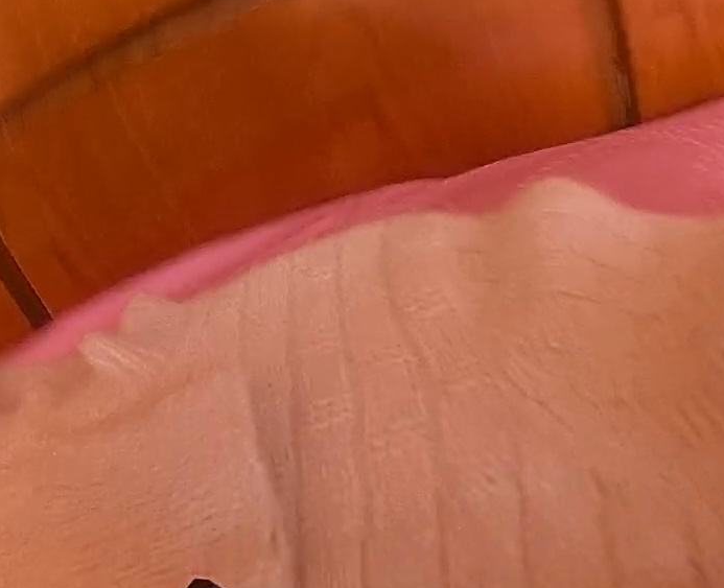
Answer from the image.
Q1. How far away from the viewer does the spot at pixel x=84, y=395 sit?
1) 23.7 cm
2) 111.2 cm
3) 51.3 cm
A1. 1

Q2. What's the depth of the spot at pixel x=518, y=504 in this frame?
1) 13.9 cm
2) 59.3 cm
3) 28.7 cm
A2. 1

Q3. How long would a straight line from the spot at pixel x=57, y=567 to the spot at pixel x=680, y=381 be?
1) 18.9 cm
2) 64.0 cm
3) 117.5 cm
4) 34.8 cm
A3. 1

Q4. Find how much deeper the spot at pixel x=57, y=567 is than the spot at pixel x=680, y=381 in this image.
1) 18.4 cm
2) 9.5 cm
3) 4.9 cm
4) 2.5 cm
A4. 4

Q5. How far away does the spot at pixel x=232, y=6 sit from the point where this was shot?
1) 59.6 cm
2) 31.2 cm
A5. 2

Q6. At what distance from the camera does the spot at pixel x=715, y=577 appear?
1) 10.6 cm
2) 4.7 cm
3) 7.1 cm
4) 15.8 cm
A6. 1

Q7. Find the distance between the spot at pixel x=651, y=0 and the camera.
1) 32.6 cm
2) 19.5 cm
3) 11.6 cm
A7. 1

